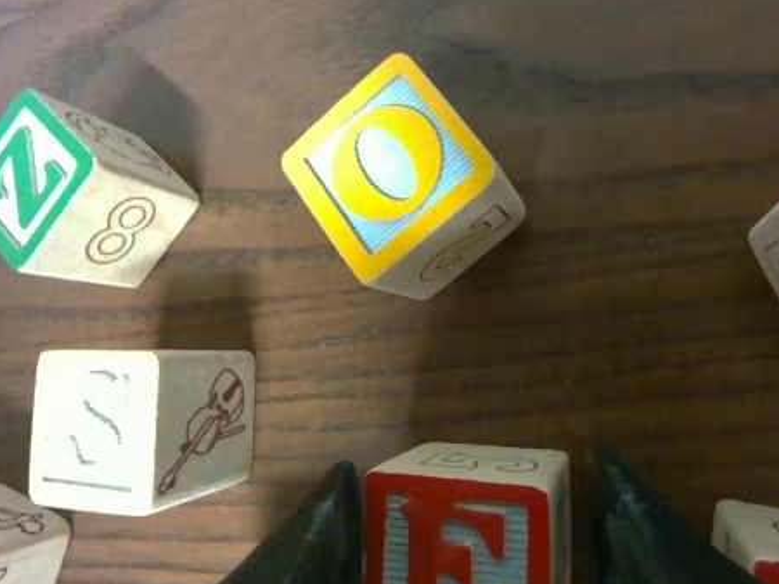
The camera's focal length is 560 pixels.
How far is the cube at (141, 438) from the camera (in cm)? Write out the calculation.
Actual size: about 3.0 cm
Edge pixels: (141, 350), (141, 513)
Size in the image = 513 - 350 = 163 px
Depth = focal length * actual size / size in the image = 560 * 3.0 / 163 = 10.3 cm
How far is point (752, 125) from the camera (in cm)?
10.7
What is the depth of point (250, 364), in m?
0.130
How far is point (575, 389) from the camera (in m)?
0.111
